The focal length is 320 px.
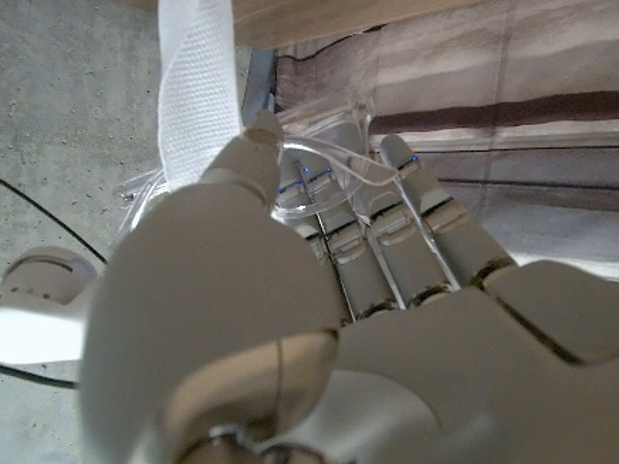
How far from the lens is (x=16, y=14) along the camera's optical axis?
1.925 feet

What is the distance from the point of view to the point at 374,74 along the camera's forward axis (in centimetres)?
65.9

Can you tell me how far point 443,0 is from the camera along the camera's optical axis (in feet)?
1.659

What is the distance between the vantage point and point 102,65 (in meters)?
0.686

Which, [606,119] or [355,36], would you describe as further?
[355,36]

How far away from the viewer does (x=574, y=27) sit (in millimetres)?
414

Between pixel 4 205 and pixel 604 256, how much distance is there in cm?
98.8

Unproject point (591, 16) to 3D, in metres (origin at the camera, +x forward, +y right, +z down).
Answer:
(0.401, 0.374, -0.263)

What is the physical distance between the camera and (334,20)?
64.1 cm

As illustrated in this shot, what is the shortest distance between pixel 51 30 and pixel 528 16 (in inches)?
32.54

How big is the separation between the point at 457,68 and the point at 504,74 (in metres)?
0.079

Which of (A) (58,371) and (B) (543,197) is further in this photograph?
(A) (58,371)

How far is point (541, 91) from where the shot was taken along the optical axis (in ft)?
1.458

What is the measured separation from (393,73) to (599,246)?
0.438 m

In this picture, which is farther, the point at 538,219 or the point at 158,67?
the point at 158,67

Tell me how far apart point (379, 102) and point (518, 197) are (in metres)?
0.325

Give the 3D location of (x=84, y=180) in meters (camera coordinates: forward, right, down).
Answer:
(0.707, -0.482, -0.101)

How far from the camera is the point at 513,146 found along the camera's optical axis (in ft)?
1.542

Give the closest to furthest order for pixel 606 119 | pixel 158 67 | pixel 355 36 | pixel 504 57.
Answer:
1. pixel 606 119
2. pixel 504 57
3. pixel 355 36
4. pixel 158 67

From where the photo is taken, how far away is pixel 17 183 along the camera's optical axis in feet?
2.085

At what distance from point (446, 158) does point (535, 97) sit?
5.90 inches

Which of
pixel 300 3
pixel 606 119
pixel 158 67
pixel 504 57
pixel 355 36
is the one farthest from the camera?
pixel 158 67

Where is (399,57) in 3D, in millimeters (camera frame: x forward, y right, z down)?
(612, 178, -314)
